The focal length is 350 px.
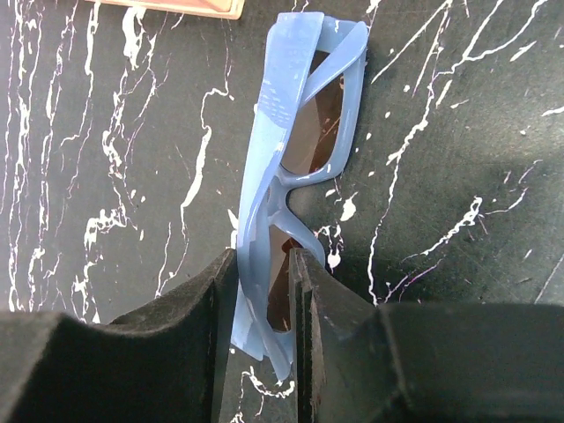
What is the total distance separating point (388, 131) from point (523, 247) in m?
0.060

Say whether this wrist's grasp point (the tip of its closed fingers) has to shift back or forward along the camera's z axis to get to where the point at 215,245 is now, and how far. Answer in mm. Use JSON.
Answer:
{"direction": "forward", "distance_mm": 40}

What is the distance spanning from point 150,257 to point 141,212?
3.0cm

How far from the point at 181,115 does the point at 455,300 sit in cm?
16.7

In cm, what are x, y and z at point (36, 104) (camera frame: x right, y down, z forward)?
(-22.5, -10.1, 31.3)

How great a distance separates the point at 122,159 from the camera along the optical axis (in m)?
0.237

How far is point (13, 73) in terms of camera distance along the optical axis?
33.9cm

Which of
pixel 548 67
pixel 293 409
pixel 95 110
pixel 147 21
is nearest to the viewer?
pixel 548 67

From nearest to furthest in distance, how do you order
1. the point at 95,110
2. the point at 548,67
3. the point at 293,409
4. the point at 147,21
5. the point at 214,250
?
1. the point at 548,67
2. the point at 293,409
3. the point at 214,250
4. the point at 147,21
5. the point at 95,110

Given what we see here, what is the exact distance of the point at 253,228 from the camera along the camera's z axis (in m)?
0.137

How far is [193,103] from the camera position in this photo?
193mm

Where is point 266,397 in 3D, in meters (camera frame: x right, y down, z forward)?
(-0.008, 0.092, 0.174)

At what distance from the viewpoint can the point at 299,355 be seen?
0.099 meters

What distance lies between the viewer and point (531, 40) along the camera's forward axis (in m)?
0.106

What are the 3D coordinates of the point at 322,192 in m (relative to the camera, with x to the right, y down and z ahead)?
(0.017, -0.010, 0.150)

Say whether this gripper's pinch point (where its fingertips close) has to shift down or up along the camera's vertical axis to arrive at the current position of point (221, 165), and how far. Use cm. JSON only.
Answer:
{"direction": "up", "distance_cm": 4.3}

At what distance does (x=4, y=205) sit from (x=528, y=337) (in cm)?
47.1

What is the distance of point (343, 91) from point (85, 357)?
0.441 ft

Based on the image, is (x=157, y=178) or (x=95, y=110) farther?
(x=95, y=110)

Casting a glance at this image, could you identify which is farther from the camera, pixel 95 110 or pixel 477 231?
pixel 95 110

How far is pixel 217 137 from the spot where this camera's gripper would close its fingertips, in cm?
7.3

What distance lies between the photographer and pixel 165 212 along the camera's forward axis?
0.699 feet

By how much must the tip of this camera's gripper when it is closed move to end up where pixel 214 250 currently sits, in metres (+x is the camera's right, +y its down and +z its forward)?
(-0.029, 0.003, 0.040)

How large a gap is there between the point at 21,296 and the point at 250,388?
313 millimetres

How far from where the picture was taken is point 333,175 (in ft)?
0.477

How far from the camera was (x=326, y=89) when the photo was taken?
0.146 metres

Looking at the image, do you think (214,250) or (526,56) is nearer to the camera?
(526,56)
